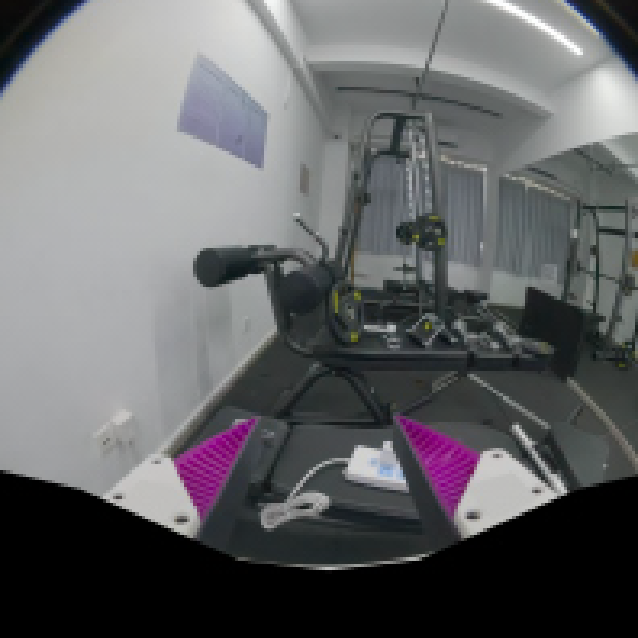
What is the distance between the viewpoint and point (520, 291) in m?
4.296

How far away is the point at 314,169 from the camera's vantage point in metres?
3.287

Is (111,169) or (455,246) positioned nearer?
(111,169)

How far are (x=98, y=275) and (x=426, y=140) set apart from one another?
8.311ft

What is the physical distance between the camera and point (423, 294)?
2513 millimetres

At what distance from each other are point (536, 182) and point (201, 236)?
221.76 inches

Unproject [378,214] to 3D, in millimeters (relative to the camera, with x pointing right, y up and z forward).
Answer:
(1000, 1773, 4476)

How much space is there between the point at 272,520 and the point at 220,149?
1566mm

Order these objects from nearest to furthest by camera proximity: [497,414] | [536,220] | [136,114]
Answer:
[136,114] < [497,414] < [536,220]

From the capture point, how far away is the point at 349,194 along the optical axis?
225.2cm

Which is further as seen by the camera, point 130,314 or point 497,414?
point 497,414

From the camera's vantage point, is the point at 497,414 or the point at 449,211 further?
the point at 449,211

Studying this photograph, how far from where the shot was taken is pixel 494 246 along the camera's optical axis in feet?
13.482

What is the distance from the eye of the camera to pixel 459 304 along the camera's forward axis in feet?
10.018

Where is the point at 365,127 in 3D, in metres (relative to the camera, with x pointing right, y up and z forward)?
(0.397, 1.689, 2.041)

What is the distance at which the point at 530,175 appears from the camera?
3.473m

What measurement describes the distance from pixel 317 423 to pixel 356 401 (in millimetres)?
436

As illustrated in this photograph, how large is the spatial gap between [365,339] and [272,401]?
818 millimetres

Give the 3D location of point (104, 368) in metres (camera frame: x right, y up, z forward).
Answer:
(-0.728, -0.171, 0.732)

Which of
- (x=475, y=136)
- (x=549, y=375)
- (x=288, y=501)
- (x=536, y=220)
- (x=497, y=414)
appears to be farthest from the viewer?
(x=536, y=220)

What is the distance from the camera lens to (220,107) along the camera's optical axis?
106.6 centimetres

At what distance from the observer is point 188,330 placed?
127.0 centimetres

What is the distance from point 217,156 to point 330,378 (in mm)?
1638
